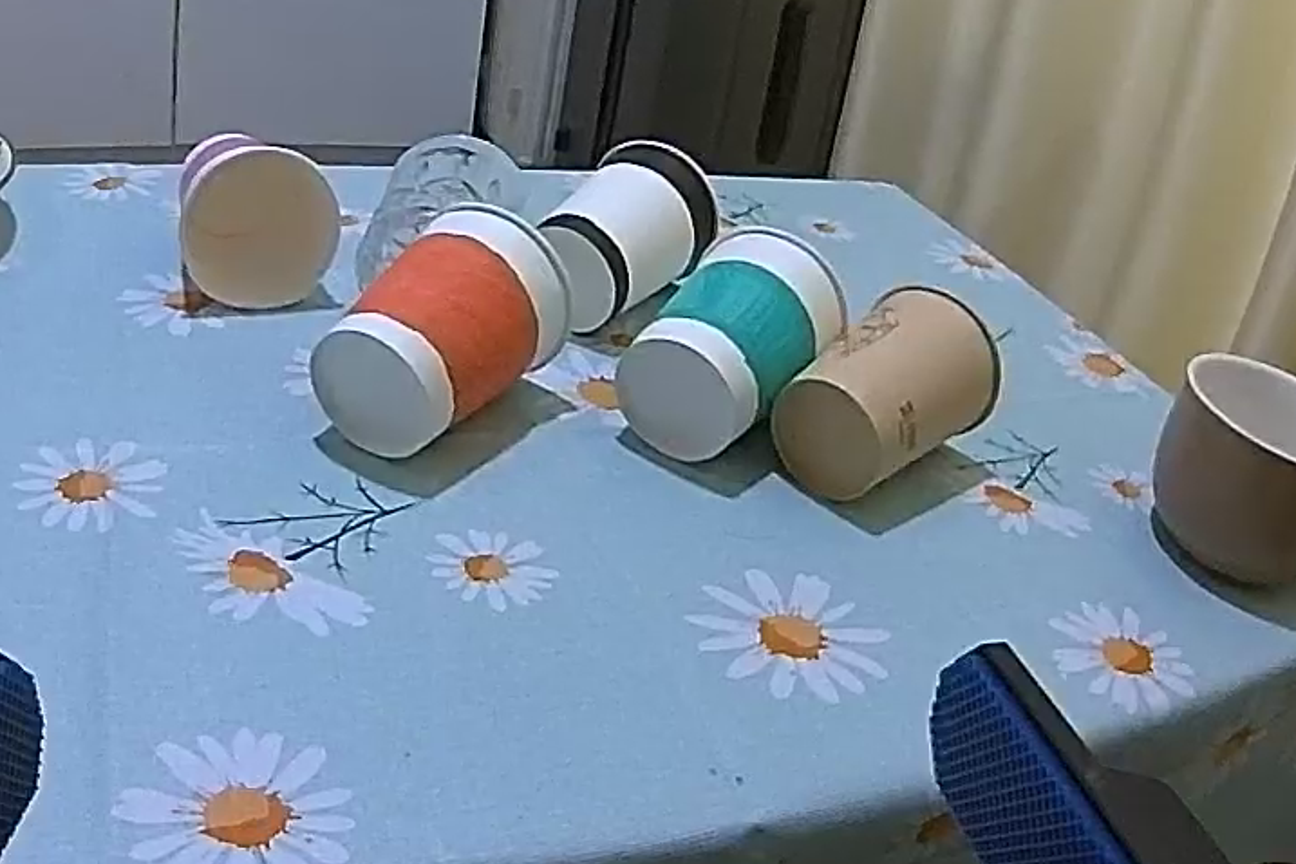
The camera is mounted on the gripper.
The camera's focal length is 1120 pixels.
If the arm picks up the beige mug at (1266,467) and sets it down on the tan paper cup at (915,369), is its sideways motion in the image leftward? Yes
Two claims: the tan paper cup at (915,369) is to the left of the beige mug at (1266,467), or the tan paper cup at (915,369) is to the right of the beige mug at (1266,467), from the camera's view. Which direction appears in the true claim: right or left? Left
